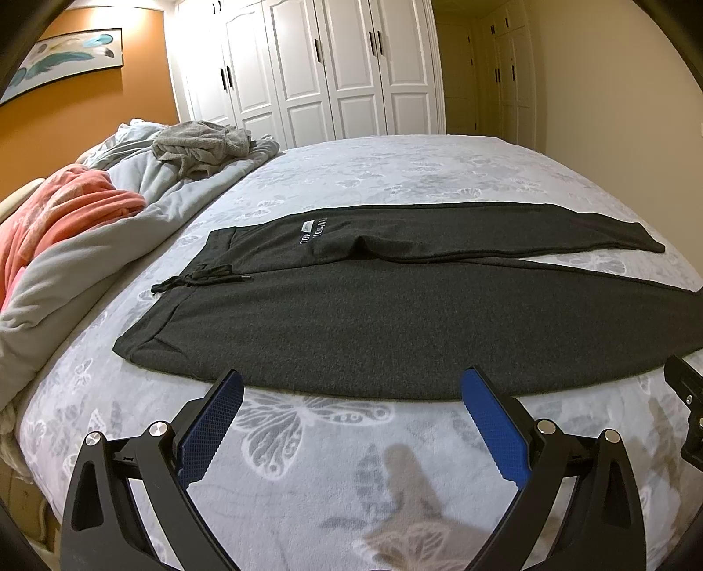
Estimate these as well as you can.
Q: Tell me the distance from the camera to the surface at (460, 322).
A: It's roughly 23.0 centimetres from the lens.
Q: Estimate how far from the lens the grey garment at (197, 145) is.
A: 89.4 centimetres.
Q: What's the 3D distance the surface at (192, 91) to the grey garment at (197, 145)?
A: approx 148.3 centimetres
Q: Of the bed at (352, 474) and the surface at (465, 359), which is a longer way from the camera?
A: Looks like the surface at (465, 359).
